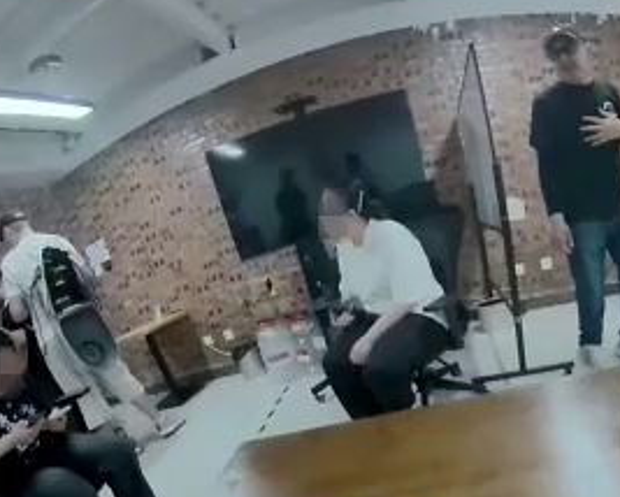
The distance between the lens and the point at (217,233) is 3.29 metres.
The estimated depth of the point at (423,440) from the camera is 0.35 metres.
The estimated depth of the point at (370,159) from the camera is 2.06 metres.
